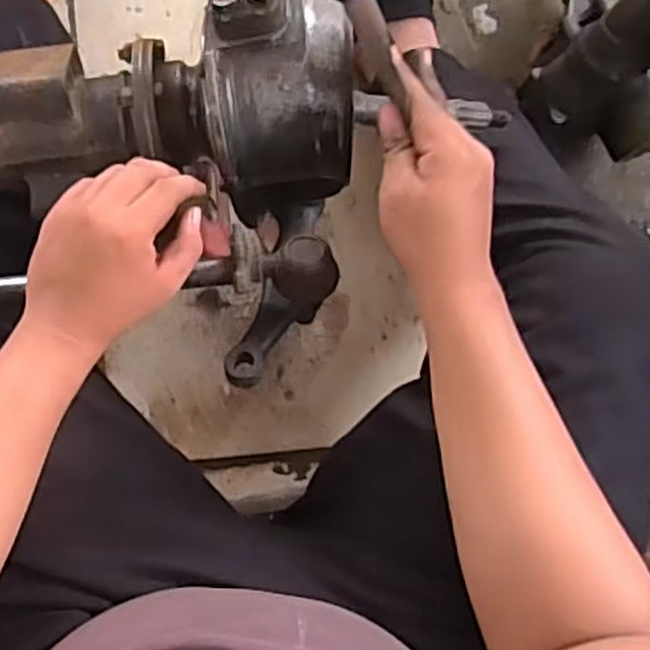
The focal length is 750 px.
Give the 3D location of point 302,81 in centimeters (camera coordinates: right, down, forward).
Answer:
(-1.9, -17.7, 54.4)

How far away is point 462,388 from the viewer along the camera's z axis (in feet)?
1.666

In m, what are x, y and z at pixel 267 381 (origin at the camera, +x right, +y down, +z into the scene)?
(-0.074, 0.067, 0.899)

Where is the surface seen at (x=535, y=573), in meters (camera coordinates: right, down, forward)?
(0.124, 0.150, 0.486)

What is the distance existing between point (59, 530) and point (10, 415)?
0.101m

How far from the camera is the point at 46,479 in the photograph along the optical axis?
1.796ft

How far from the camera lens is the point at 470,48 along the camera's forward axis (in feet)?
2.992

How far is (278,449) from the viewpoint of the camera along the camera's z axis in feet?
2.944

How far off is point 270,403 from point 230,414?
1.93 inches

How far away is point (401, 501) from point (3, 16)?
659mm

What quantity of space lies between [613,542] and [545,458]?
0.062 metres

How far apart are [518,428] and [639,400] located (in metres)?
0.138

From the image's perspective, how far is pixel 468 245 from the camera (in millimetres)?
503

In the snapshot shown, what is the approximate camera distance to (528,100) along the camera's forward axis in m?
0.871

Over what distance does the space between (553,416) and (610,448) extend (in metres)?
0.080

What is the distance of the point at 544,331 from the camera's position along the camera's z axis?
60.9cm

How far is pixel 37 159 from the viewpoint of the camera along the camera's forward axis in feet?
1.956

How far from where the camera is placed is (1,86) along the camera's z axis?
55.5cm
